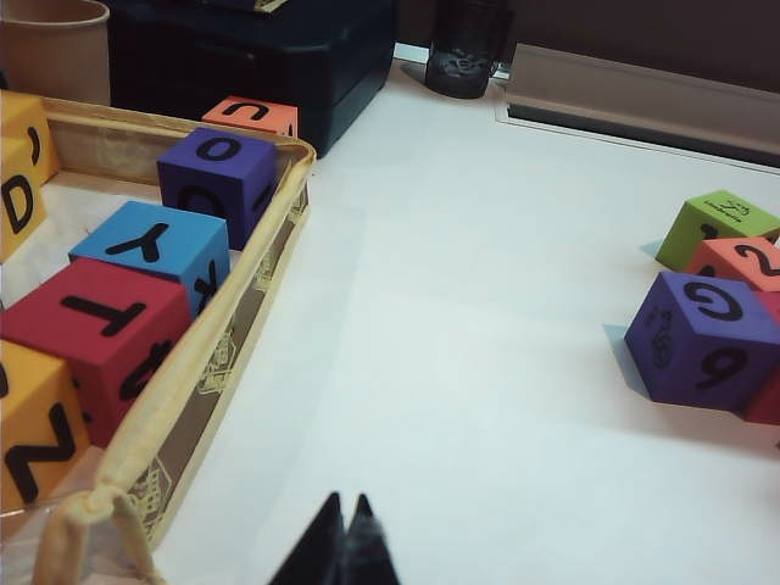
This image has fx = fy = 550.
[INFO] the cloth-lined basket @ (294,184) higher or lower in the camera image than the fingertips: Higher
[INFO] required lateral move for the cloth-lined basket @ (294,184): Left
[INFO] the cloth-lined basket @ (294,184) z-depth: 33 centimetres
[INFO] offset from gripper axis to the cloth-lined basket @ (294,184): 6 centimetres left and 2 centimetres down
